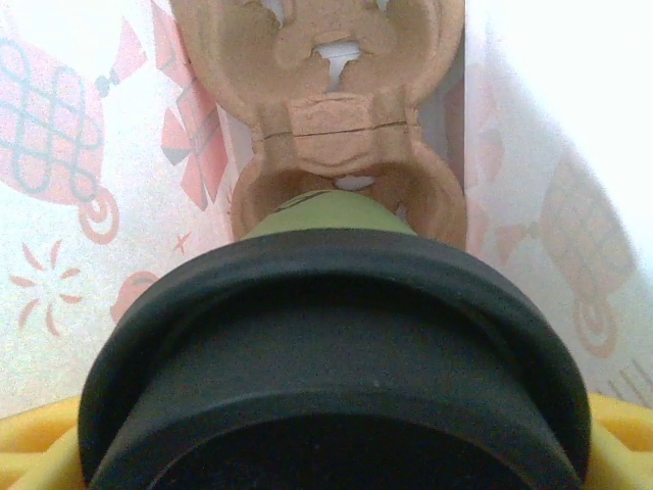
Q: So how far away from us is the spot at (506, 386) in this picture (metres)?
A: 0.053 metres from the camera.
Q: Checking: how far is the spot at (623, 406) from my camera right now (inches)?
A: Its depth is about 2.8 inches.
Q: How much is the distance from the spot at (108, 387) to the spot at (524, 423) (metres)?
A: About 0.060 metres.
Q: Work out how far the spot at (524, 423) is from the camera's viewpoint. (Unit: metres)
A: I'd say 0.051 metres.
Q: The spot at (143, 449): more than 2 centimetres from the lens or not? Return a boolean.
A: True
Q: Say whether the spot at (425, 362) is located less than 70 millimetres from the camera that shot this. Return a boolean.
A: True
